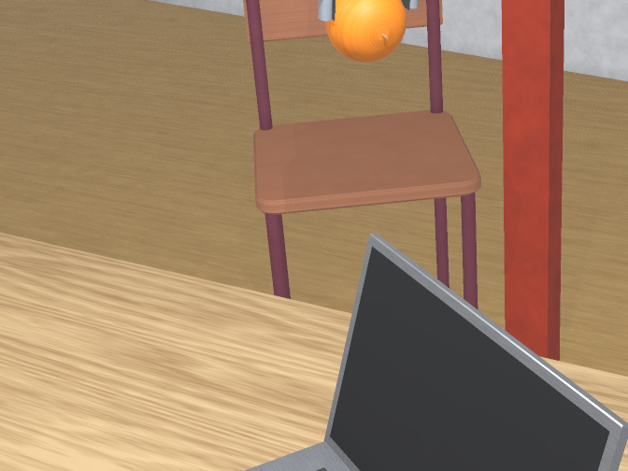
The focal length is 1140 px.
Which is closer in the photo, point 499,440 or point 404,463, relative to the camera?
point 499,440

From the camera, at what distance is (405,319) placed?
0.949 m

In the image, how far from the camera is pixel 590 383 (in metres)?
1.133

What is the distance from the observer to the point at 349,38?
1135 millimetres

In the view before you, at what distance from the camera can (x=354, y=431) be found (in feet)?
3.338

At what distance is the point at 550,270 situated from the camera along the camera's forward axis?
223.2 centimetres

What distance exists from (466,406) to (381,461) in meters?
0.137

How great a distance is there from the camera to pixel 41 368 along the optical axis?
49.10 inches

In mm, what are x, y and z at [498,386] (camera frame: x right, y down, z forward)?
(136, 111, 836)

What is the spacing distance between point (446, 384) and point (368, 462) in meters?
0.141

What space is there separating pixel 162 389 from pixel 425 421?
1.207ft

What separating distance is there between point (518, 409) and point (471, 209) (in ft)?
4.616

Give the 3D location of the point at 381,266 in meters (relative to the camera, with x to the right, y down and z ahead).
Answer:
(0.058, 0.027, 0.983)

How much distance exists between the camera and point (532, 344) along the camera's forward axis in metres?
2.312

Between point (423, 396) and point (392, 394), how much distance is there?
4.7 cm

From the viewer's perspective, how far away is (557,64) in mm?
2067

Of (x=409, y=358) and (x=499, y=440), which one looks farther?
(x=409, y=358)

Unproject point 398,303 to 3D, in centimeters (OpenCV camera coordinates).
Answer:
(7.1, 5.7, 95.8)

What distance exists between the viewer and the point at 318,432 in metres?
1.099

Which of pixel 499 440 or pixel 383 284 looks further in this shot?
pixel 383 284

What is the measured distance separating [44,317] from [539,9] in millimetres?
1085
